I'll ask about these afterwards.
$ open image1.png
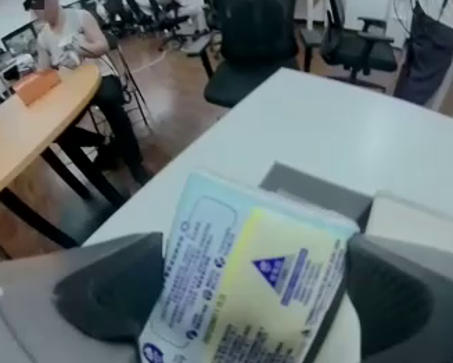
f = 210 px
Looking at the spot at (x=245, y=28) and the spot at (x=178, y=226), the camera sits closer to the spot at (x=178, y=226).
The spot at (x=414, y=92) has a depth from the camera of 80.8 cm.
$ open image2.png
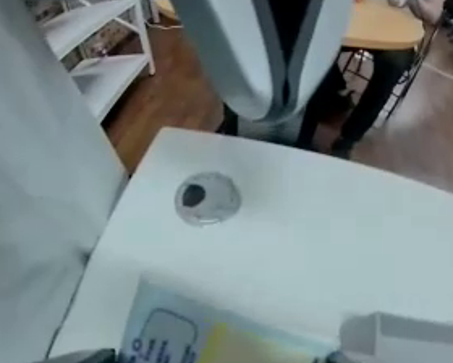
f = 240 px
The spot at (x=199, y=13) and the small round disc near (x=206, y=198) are 18.2 cm apart.
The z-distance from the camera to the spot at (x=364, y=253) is 19.9 cm.
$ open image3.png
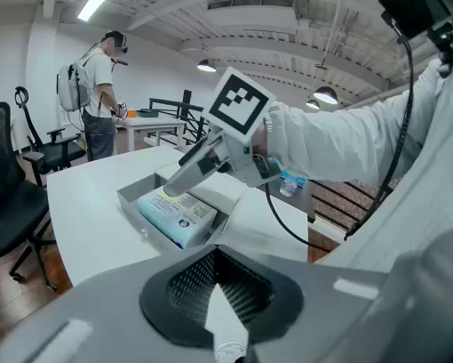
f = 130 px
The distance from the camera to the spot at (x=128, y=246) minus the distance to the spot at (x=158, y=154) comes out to -39.1 cm.
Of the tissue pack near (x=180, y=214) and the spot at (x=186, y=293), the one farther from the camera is the tissue pack near (x=180, y=214).
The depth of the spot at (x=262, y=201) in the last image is 48.3 cm.
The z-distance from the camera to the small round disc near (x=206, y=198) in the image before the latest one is 24.5 cm.
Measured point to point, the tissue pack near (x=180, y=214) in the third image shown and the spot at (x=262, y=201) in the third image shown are 33.4 cm apart.
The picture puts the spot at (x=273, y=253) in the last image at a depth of 30.3 cm.
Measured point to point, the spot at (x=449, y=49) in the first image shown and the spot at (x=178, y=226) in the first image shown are 133.5 cm apart.
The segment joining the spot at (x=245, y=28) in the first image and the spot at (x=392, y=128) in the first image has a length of 105.7 cm.
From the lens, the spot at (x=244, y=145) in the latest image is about 15.0 cm away.
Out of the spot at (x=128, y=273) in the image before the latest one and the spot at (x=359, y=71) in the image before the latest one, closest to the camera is the spot at (x=128, y=273) in the image before the latest one.
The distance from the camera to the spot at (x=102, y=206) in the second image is 24.5 cm.
